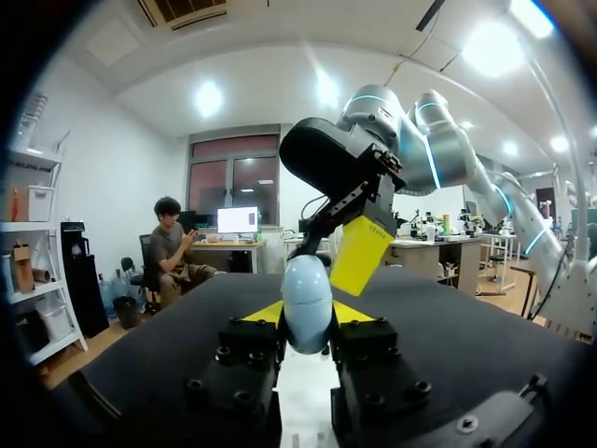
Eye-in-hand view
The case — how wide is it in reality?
Maybe 2.6 centimeters.
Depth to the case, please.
It's 9.2 centimeters away.
